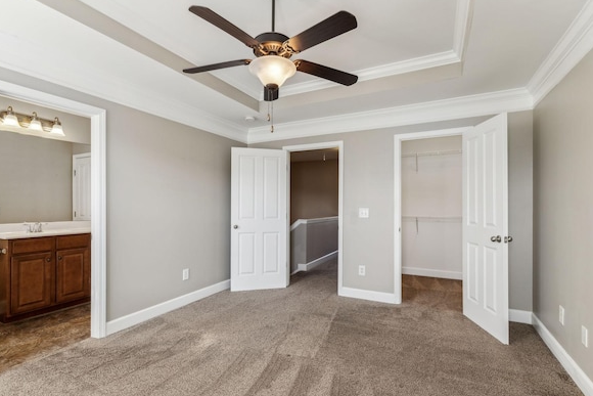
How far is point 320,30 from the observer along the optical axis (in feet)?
5.15

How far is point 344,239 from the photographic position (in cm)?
398

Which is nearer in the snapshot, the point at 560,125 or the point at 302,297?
the point at 560,125

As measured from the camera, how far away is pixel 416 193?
17.0ft

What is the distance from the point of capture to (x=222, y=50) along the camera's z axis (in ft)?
8.74

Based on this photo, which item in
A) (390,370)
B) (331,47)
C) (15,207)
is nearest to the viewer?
(390,370)

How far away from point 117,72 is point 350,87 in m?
2.17

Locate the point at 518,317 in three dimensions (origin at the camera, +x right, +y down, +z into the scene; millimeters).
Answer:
(2242, 1212, 3149)

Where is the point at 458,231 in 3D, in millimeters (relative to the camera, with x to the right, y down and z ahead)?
(2535, 534, 4888)

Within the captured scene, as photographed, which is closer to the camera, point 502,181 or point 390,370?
point 390,370

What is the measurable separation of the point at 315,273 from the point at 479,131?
10.6 feet

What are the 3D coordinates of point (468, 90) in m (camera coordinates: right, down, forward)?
(1.71, -1.07, 3.14)

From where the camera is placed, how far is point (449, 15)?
87.1 inches

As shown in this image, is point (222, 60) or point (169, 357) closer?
point (169, 357)

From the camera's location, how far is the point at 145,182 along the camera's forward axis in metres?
3.07

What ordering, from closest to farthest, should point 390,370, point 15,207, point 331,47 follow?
point 390,370 → point 331,47 → point 15,207

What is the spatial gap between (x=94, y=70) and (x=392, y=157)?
3.14 m

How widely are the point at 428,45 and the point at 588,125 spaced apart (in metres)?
1.26

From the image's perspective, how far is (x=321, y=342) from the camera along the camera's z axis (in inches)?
103

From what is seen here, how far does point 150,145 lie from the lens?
3.12m

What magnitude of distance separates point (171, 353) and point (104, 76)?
2399mm

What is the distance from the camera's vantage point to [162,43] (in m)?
2.45

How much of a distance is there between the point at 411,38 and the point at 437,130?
1332mm
